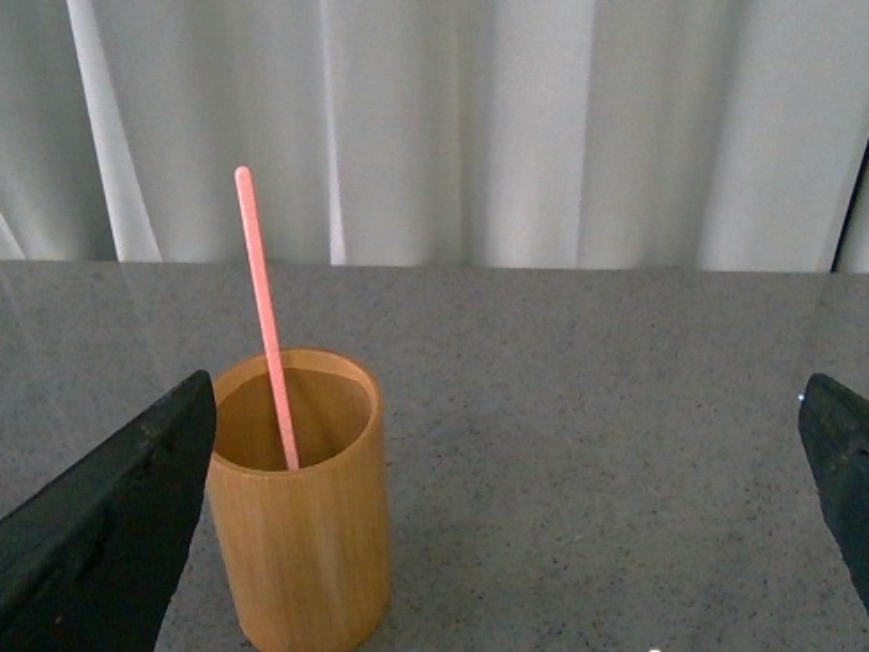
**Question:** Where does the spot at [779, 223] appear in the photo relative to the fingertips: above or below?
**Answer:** Above.

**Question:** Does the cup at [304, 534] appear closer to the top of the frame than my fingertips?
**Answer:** No.

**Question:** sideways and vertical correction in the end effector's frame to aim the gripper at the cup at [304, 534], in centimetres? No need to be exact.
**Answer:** 6 cm to the left, 18 cm down.

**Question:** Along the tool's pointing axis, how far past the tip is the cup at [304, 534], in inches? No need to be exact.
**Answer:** Approximately 4 in.

